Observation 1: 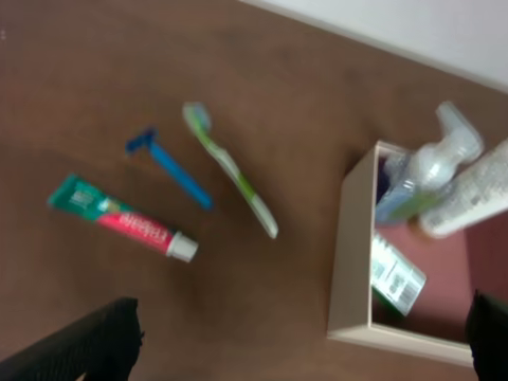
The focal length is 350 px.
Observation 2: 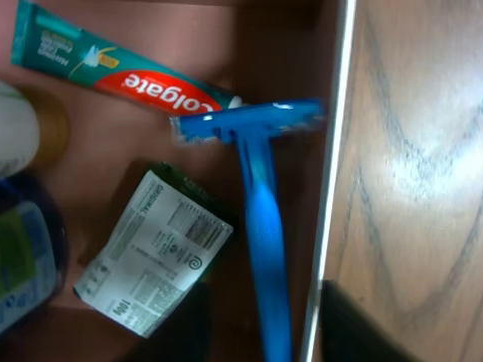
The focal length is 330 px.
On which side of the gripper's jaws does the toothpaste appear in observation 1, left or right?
left
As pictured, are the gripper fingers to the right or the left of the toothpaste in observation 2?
right
